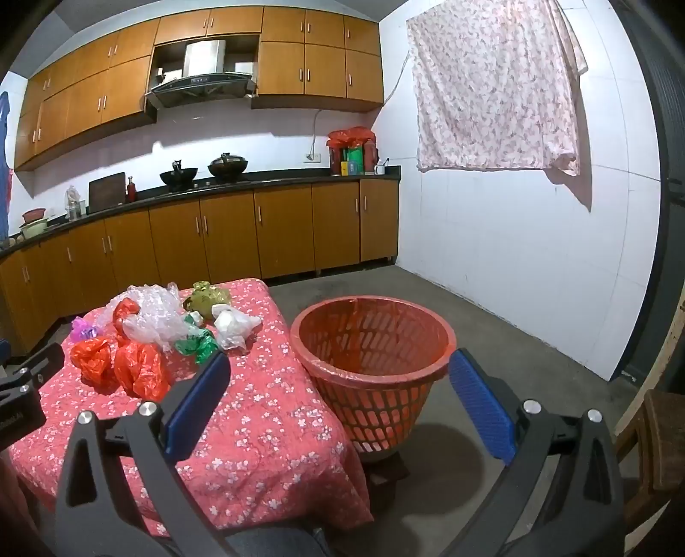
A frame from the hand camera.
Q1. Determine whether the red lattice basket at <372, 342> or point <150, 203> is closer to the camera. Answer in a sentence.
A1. It looks like the red lattice basket at <372, 342> is nearer.

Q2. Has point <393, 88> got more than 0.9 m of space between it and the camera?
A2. yes

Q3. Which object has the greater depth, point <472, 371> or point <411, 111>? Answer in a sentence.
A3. That's point <411, 111>.

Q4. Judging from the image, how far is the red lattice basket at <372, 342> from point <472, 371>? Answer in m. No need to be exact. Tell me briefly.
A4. Estimated: 0.5 m.

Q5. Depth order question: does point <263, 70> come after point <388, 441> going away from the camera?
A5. yes

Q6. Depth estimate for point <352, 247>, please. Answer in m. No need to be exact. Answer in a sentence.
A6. It's 2.0 m away.

